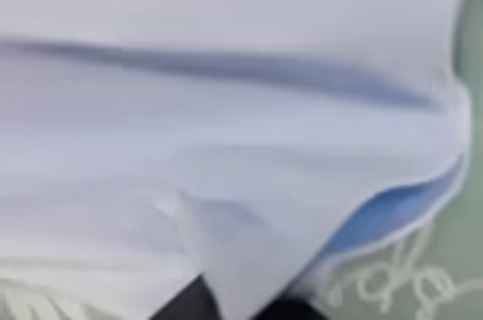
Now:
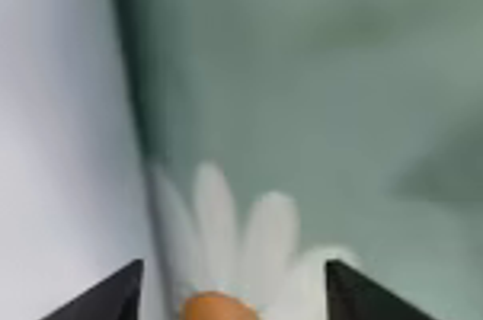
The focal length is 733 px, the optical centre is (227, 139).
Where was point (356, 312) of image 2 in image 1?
on the gripper
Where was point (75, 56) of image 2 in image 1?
out of view
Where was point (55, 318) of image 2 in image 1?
on the gripper
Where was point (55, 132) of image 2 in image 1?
out of view
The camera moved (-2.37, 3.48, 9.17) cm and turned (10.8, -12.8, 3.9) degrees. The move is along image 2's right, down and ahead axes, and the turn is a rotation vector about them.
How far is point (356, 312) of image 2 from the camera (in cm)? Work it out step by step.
In image 1: it moves with the camera, so can't triangulate
Depth by eye ≈ 16.4 cm
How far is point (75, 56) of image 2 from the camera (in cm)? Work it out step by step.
In image 1: out of view, so can't triangulate
Depth by eye ≈ 21.8 cm
